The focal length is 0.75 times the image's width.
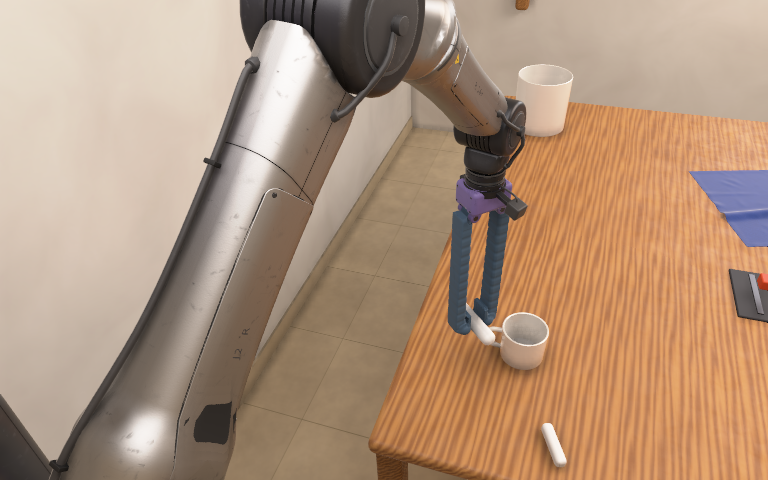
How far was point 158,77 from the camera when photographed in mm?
1420

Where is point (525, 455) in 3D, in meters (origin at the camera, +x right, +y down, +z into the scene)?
(0.275, 0.419, 1.122)

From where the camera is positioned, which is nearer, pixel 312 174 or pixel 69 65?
pixel 312 174

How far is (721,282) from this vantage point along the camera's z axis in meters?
1.480

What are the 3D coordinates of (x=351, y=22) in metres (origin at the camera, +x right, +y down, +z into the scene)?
(-0.023, -0.157, 0.415)

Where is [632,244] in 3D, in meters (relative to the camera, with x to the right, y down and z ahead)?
(0.694, 0.013, 1.611)

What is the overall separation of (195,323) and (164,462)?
0.329 ft

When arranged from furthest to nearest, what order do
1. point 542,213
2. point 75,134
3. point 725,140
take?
point 725,140
point 542,213
point 75,134

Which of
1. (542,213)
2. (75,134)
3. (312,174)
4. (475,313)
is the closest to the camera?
(312,174)

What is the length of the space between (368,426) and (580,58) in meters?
2.325

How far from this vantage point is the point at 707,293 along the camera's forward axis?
1451 millimetres

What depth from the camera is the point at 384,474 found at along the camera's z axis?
1.288m

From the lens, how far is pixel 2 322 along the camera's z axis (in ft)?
3.674

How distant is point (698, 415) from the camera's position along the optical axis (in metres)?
1.178

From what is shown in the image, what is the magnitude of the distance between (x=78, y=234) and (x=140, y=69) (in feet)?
1.350

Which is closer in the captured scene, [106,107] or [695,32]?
[106,107]

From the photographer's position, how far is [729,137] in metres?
2.059

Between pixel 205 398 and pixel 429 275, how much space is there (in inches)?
88.14

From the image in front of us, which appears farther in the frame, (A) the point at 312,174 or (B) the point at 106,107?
(B) the point at 106,107

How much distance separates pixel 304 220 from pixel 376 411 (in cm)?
172.9

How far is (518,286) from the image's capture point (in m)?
1.494

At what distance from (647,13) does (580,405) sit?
2491 millimetres

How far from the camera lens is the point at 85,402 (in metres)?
1.372
